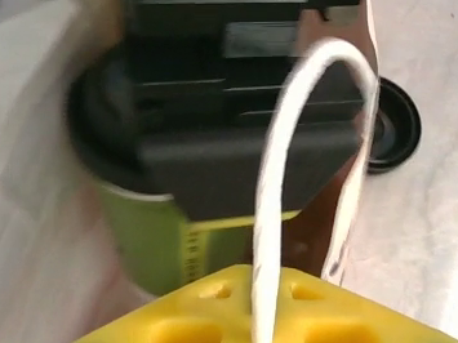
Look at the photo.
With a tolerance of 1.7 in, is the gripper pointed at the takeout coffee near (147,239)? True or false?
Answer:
false
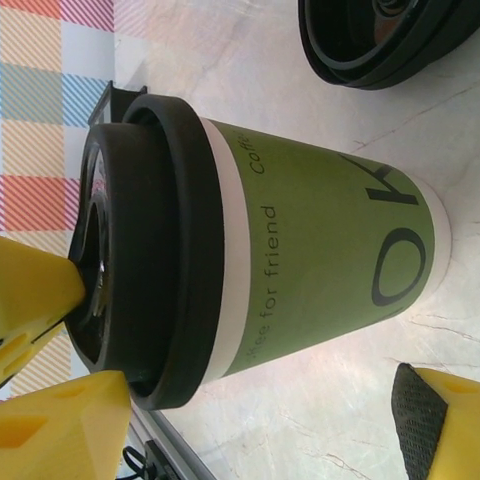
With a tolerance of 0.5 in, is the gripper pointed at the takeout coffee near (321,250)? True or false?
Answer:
false
